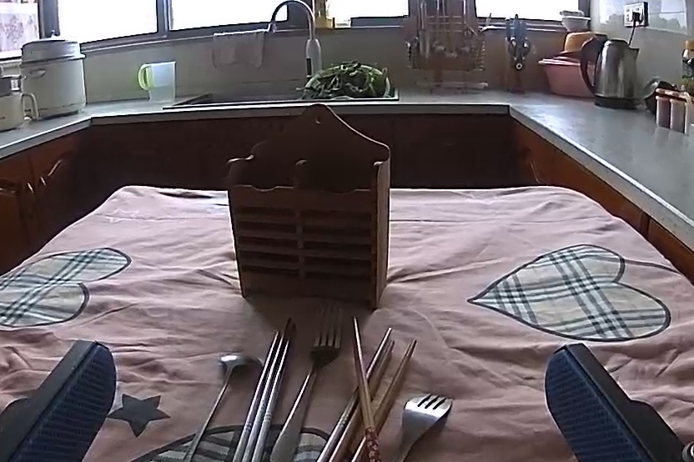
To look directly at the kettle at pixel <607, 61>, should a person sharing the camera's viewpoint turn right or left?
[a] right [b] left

a

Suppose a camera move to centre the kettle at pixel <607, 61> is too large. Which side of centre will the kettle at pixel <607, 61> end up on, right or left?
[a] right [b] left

b

